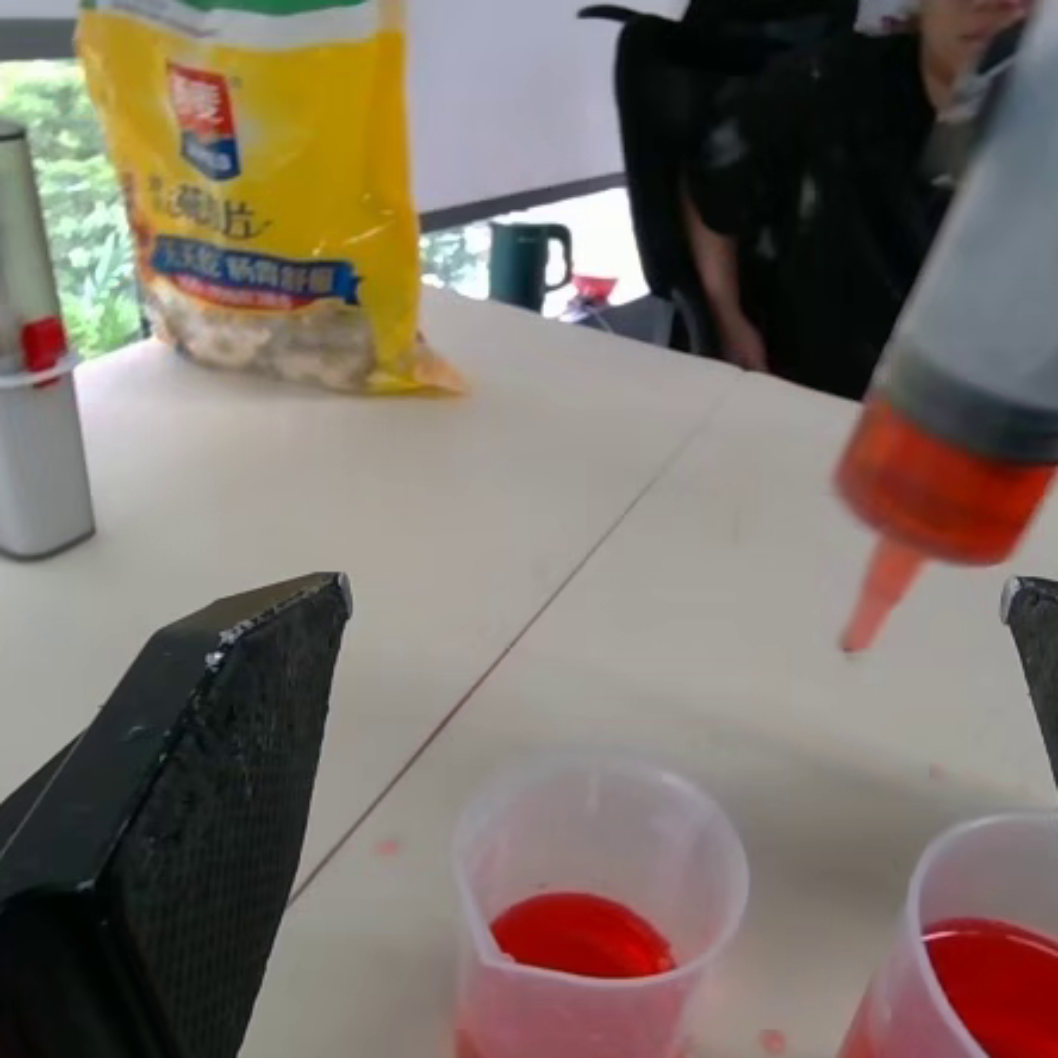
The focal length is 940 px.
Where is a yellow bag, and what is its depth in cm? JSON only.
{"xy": [244, 79], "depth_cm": 50.3}
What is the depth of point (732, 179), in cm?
106.3
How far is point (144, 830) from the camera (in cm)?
6.0
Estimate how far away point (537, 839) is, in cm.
27.3
